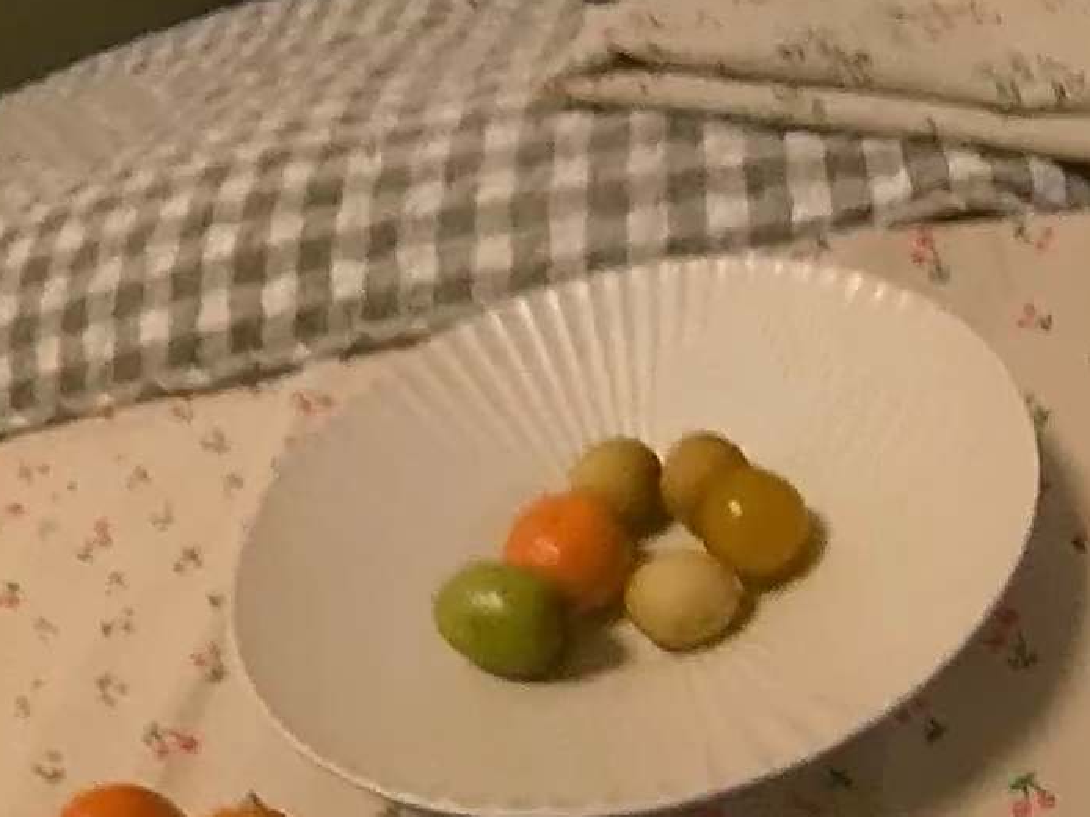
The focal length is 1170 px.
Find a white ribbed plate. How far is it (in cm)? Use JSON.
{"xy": [858, 389], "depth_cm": 32.1}
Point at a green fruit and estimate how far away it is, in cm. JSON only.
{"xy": [501, 615], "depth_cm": 28.6}
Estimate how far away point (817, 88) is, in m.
0.419
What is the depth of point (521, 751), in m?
0.263
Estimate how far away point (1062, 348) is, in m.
0.335
